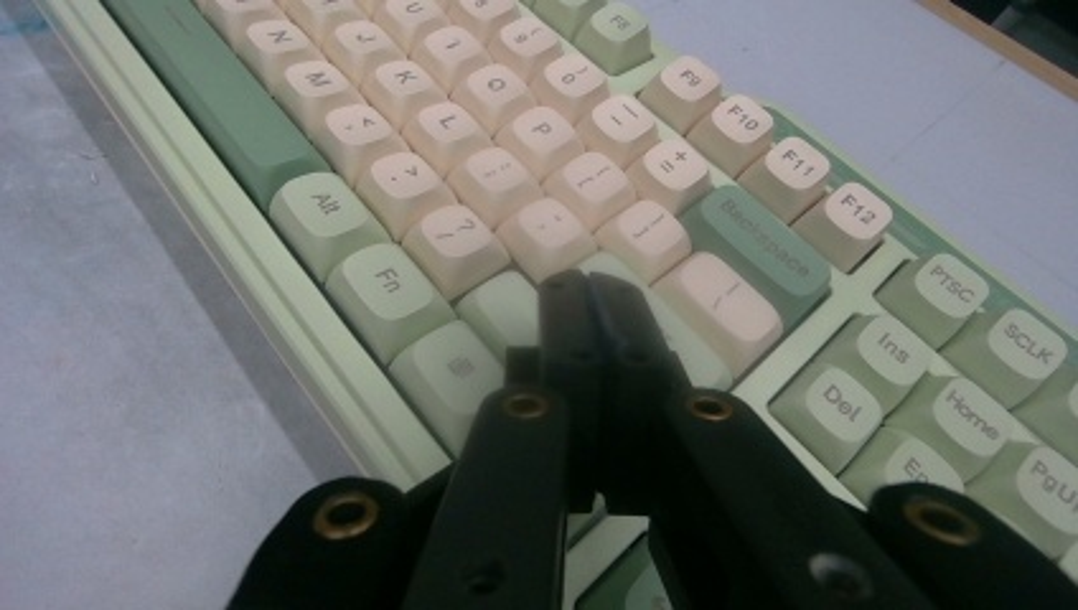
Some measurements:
Input: The Fn key located at [387, 288] is where the Backspace key located at [753, 240] has to end up. Which way does it move, left or right?
(1) right
(2) left
Output: 2
Input: Would the Fn key located at [387, 288] be too wide to fit between fingers spread 3 centimeters apart?
(1) No
(2) Yes
Output: 1
